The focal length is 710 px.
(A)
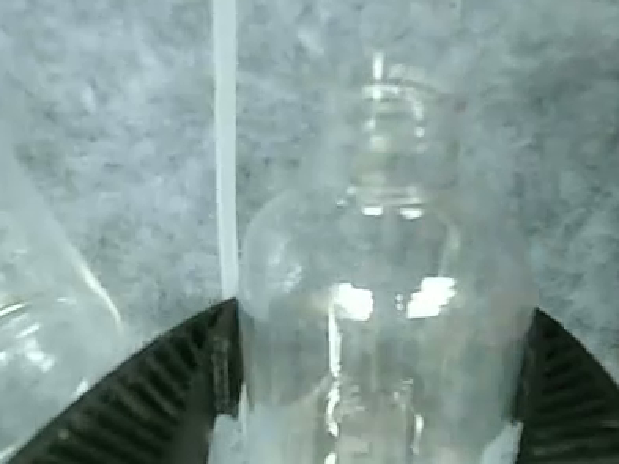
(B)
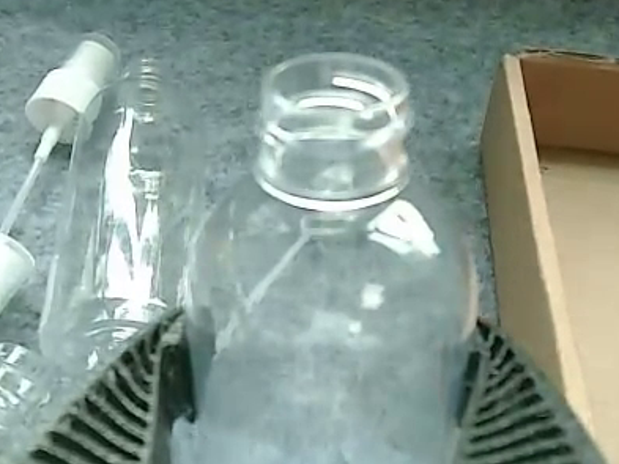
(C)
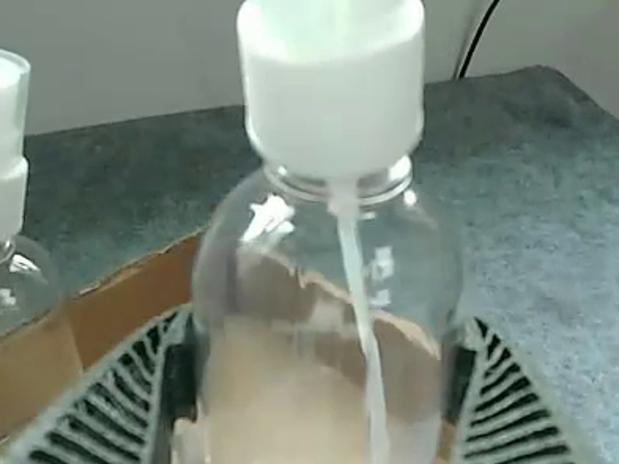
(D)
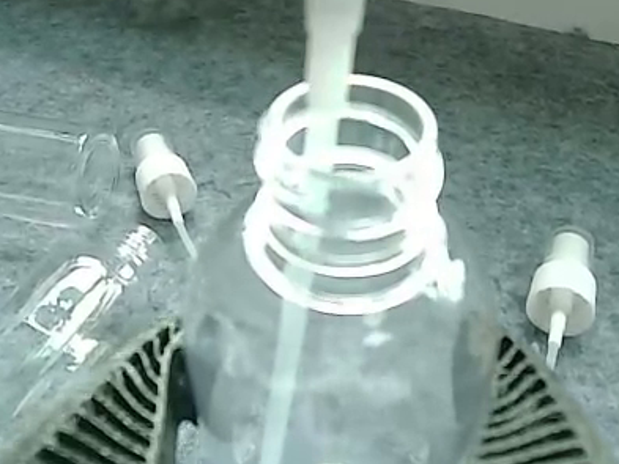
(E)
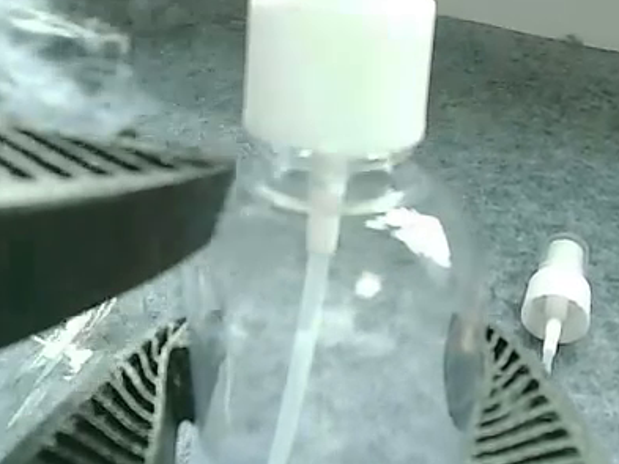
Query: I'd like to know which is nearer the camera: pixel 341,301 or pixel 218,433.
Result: pixel 341,301
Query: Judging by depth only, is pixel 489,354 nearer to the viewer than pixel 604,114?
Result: yes
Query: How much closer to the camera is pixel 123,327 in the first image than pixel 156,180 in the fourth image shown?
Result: 151 millimeters
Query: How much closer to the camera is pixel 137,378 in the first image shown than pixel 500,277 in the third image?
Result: 240 millimeters
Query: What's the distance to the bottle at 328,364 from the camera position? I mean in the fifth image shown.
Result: about 88 millimeters
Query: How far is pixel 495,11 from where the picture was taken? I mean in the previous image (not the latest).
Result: about 438 millimeters
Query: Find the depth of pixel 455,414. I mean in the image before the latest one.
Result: about 106 millimeters
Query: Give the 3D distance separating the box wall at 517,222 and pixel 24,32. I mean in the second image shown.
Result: about 218 millimeters
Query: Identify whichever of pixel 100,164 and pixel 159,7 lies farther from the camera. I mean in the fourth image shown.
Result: pixel 159,7
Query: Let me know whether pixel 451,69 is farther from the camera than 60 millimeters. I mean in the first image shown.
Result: yes
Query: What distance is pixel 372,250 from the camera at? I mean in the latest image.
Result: about 84 millimeters
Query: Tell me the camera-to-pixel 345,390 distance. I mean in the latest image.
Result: about 89 millimeters
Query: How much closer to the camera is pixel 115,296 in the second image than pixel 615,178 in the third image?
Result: 207 millimeters
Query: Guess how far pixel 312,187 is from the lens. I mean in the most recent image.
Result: about 84 millimeters
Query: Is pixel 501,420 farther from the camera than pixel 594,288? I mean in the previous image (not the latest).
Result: no
